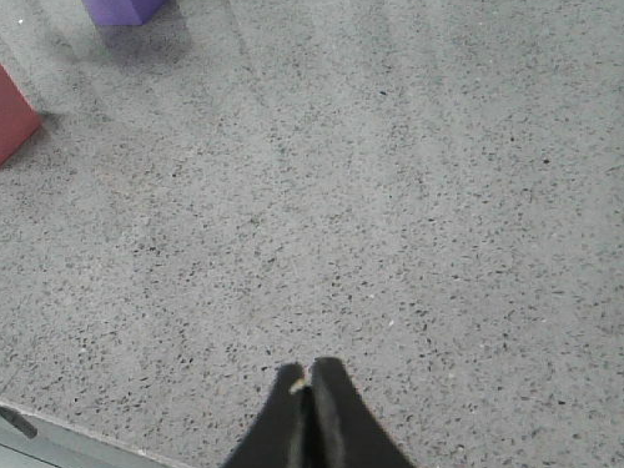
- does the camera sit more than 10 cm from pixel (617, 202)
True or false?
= True
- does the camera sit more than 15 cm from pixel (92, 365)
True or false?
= True
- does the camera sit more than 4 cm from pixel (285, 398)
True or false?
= True
